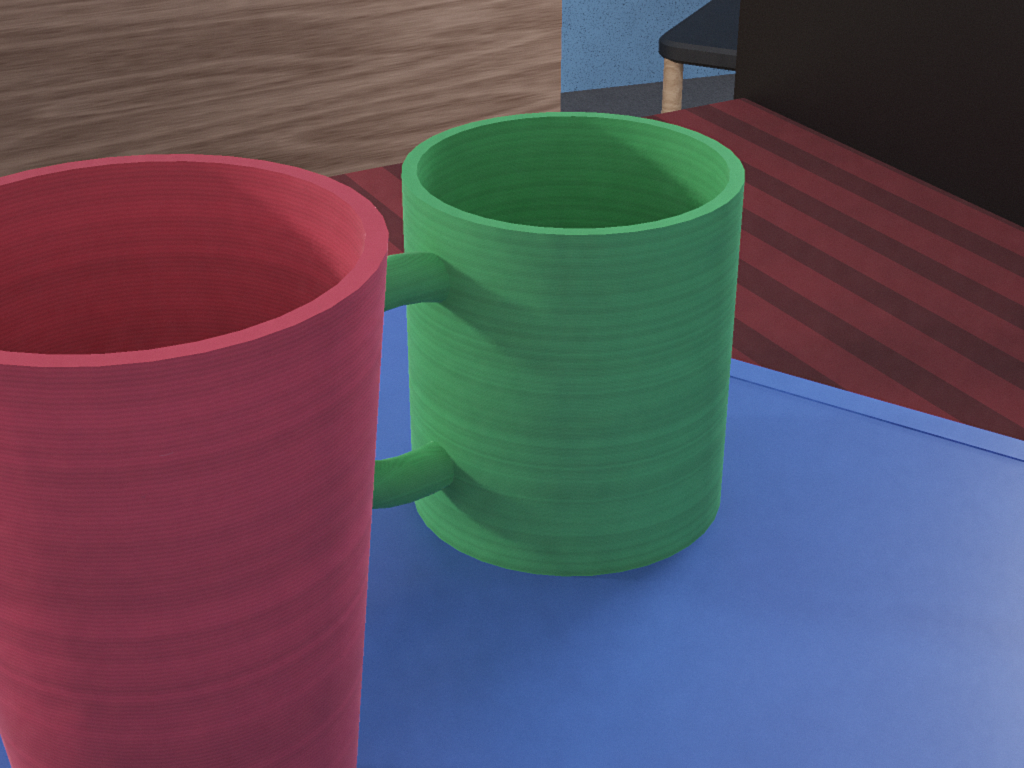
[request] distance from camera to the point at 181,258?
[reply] I'd estimate 9.3 inches.
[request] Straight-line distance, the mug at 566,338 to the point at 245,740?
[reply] I get 4.4 inches.
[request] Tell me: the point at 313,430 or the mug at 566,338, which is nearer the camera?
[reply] It's the point at 313,430.
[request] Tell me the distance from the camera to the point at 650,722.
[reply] Its depth is about 11.2 inches.
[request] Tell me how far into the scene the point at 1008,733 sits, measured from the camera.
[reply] 11.1 inches or so.
